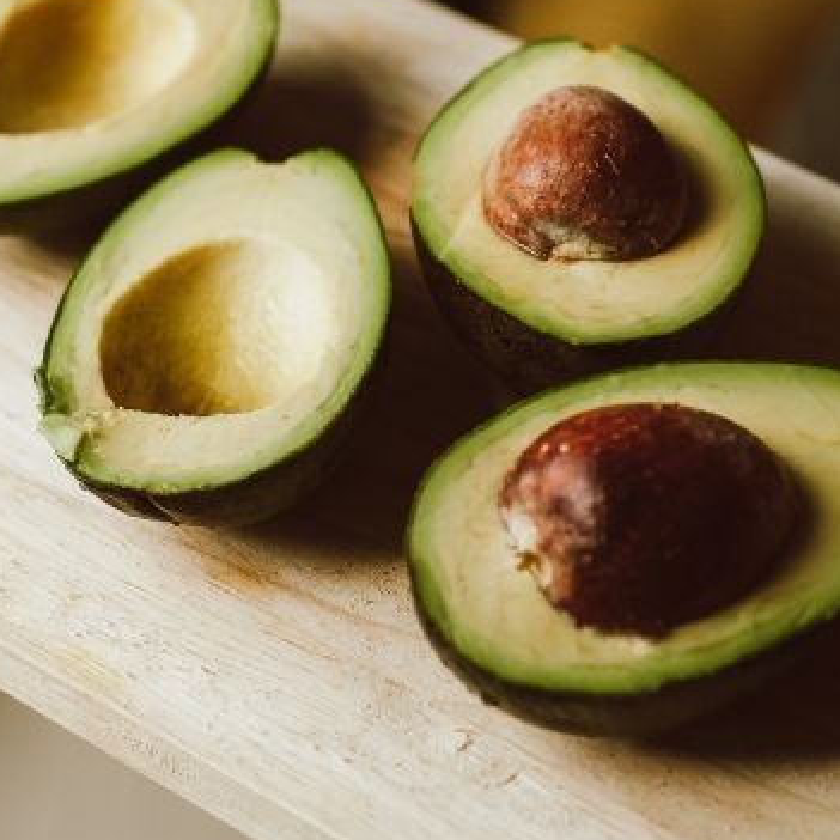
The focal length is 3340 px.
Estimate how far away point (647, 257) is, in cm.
67.2
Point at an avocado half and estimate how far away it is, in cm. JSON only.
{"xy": [714, 644], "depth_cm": 60.4}
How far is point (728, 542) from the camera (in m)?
0.61
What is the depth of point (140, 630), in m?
0.64
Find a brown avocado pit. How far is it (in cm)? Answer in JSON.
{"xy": [647, 515], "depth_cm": 60.1}
